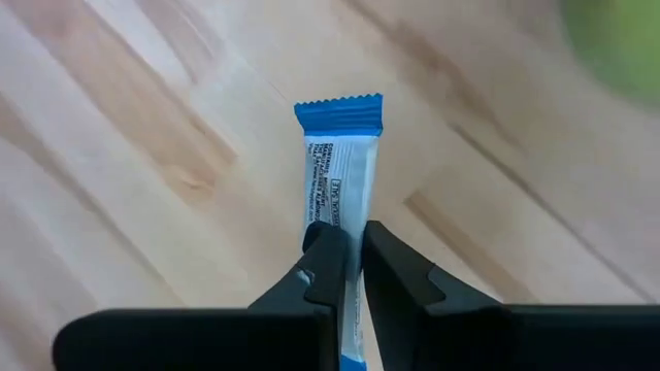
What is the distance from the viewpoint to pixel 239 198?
189 mm

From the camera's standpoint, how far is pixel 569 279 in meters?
0.155

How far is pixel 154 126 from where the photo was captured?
0.200 metres

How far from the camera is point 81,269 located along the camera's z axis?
8.40 inches

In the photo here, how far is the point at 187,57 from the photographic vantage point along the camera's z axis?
194 mm

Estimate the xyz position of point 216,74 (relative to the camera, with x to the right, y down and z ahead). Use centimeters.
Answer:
(-6.3, -6.2, 19.0)

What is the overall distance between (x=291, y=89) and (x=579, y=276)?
0.550 ft

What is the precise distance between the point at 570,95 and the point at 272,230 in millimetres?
160

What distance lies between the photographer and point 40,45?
21.6 cm

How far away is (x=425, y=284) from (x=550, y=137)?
12.9cm

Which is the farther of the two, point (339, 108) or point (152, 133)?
point (152, 133)

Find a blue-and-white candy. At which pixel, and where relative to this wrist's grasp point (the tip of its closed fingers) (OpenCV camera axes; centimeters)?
[342,164], offset (-0.6, -2.5, -0.4)

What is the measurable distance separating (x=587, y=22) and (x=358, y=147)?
0.433 feet

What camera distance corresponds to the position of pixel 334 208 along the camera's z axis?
107 millimetres

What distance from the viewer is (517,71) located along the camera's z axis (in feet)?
0.517

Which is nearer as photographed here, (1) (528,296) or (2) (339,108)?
(2) (339,108)

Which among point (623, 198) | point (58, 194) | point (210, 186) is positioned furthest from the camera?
point (58, 194)

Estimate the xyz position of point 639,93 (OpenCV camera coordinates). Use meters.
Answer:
(0.137, -0.040, 0.146)
